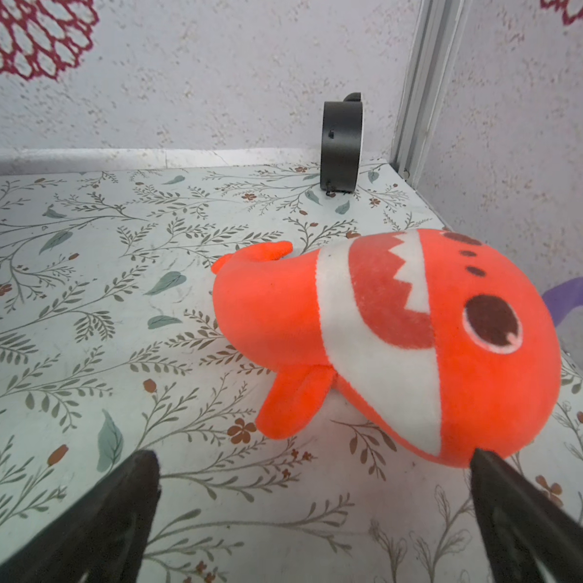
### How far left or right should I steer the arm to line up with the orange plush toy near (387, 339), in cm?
right by 3.1

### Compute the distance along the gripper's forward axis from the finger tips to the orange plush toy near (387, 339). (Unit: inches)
2.0

